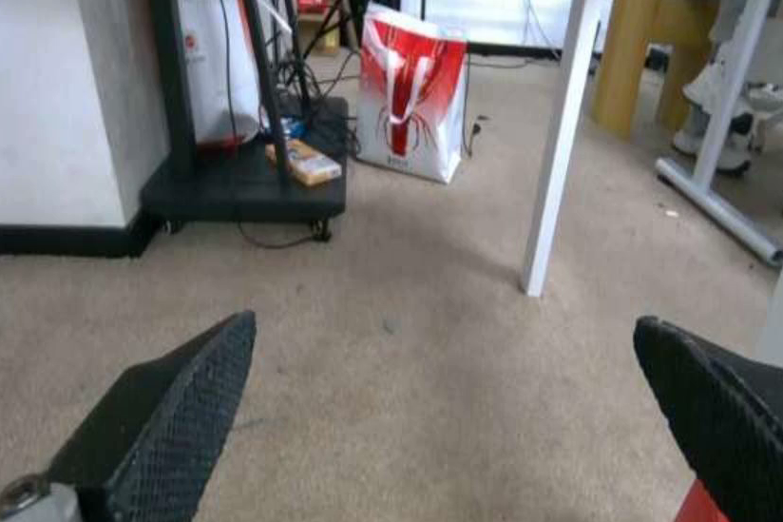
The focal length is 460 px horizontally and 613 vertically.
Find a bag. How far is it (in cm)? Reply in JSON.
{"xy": [412, 74], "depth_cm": 120.6}
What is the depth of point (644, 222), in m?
1.219
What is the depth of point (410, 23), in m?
1.215
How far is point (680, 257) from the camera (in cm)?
108.9
